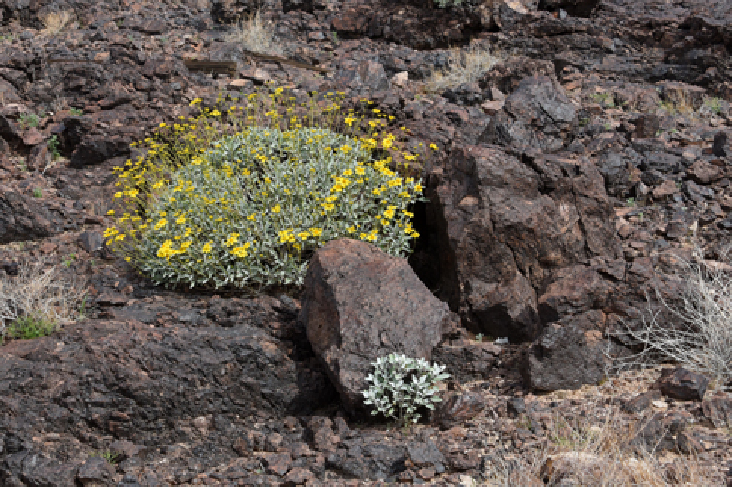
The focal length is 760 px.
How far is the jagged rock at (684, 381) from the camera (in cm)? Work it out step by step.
Edges: (659, 376), (705, 393)
Actual size ≈ 20.0 cm
Size in the image = √((705 - 659)² + (393 - 376)²) = 49 px
Distance from the camera = focal length · actual size / size in the image = 760 · 20.0 / 49 = 310.2 cm
